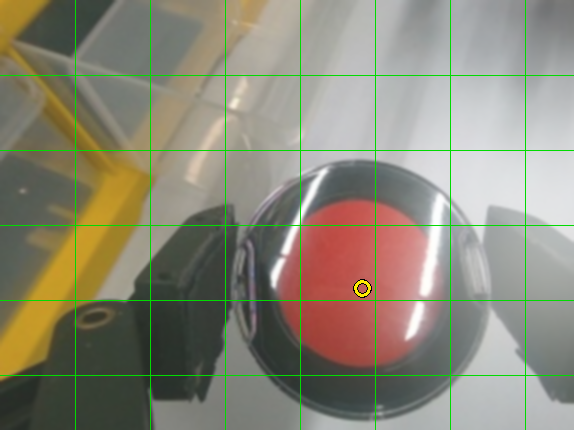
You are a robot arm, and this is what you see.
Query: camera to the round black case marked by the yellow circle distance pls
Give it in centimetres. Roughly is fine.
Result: 8 cm.
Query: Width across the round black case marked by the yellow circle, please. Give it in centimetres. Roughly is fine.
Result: 5 cm.
